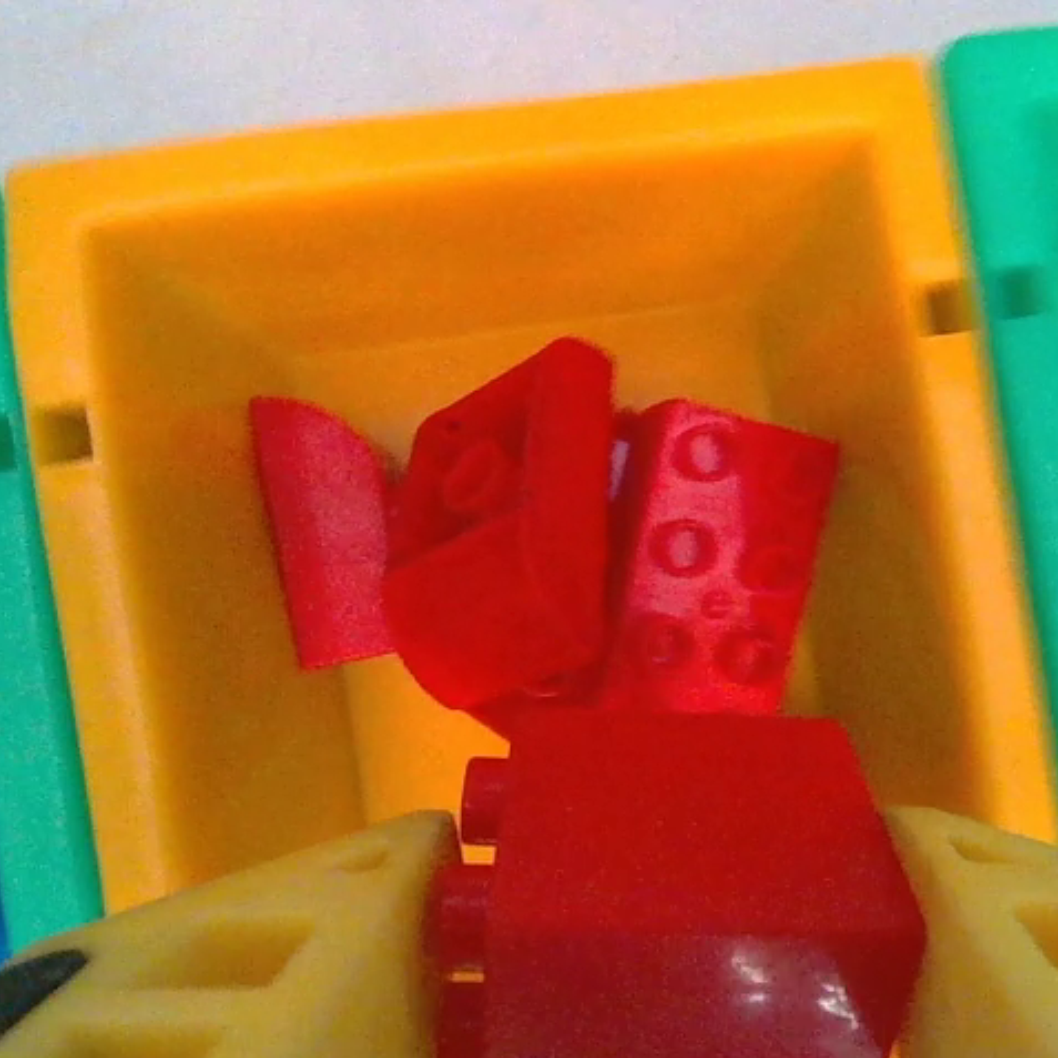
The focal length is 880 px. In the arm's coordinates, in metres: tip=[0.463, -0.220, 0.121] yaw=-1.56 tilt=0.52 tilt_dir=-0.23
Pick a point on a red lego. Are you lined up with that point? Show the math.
Red lego: pixel (688, 890)
Spot straight below the gripper: (667, 855)
Error right in the picture ≈ 0.000 m
Error up in the picture ≈ 0.002 m
Picture right, in the arm's axes = (cos(yaw), sin(yaw)) = (cos(-1.56), sin(-1.56)) = (0.011, -1.000)
Picture up, in the arm's axes = (-sin(yaw), cos(yaw)) = (1.000, 0.011)
Move = error right × picture right + error up × picture up = 0.000 × (0.011, -1.000) + 0.002 × (1.000, 0.011) = (0.002, 0.000) m
New position = tip + move = (0.463, -0.220) + (0.002, 0.000) = (0.465, -0.220) m
Distance to move = √(0.002² + 0.000²) = 0.002 m
Lined up (within 0.02 m)? 0.002 < 0.02, so yes
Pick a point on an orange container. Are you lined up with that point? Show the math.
Orange container: pixel (165, 555)
Spot straight below the gripper: (667, 855)
Error right in the picture ≈ -0.062 m
Error up in the picture ≈ 0.034 m
Picture right, in the arm's axes = (cos(yaw), sin(yaw)) = (cos(-1.56), sin(-1.56)) = (0.011, -1.000)
Picture up, in the arm's axes = (-sin(yaw), cos(yaw)) = (1.000, 0.011)
Move = error right × picture right + error up × picture up = -0.062 × (0.011, -1.000) + 0.034 × (1.000, 0.011) = (0.033, 0.062) m
New position = tip + move = (0.463, -0.220) + (0.033, 0.062) = (0.496, -0.158) m
Distance to move = √(0.033² + 0.062²) = 0.070 m
Lined up (within 0.02 m)? 0.070 ≥ 0.02, so no
